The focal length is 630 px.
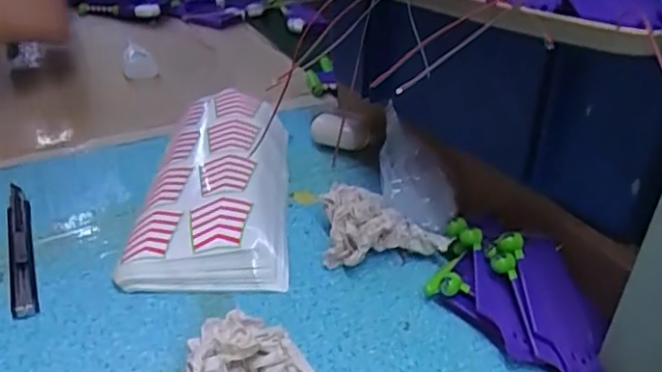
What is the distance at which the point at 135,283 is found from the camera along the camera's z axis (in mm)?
393

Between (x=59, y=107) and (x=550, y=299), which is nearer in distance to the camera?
(x=550, y=299)

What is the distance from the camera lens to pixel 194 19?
809mm

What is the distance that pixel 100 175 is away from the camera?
0.510 meters

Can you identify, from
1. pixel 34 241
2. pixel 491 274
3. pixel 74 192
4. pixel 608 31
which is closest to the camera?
pixel 608 31

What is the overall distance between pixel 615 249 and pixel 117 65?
1.656 ft

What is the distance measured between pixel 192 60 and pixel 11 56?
0.205m

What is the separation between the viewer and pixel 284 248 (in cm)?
42.4

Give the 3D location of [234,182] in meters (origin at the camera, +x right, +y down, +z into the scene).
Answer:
(-0.068, -0.002, 0.441)

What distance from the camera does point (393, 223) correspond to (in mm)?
417

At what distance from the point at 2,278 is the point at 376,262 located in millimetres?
241

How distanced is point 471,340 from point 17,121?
54.5 cm

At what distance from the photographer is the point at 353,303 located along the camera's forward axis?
0.397m

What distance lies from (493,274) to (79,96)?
0.461m

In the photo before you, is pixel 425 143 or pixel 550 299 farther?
pixel 425 143

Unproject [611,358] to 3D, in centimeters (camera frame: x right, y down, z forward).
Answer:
(15.3, 9.4, 34.2)

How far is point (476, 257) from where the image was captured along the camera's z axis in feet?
1.288

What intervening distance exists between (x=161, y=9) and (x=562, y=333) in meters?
0.644

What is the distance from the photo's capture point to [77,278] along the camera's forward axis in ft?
1.332

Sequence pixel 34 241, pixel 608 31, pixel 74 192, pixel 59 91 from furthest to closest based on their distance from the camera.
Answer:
1. pixel 59 91
2. pixel 74 192
3. pixel 34 241
4. pixel 608 31

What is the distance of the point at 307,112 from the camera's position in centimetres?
61.0

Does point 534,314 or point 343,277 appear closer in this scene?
point 534,314

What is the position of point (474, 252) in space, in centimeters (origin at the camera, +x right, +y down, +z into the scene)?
(9.1, 4.2, 39.7)
